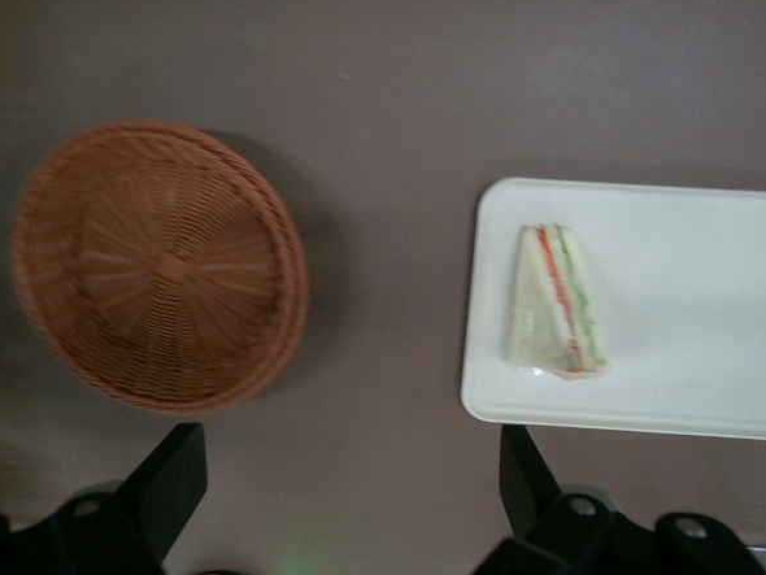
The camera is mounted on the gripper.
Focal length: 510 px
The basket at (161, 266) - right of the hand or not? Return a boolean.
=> false
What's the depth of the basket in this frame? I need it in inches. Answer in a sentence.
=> The distance from the camera to the basket is 20.5 inches.
